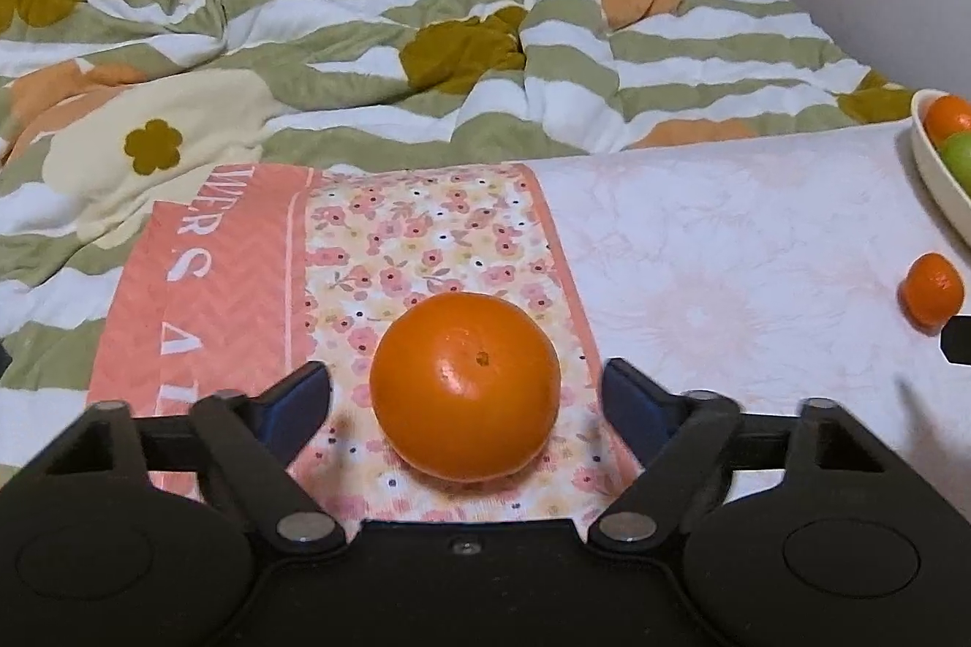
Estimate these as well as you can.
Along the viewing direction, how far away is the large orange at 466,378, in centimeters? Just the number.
15
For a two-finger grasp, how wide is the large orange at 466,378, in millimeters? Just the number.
57
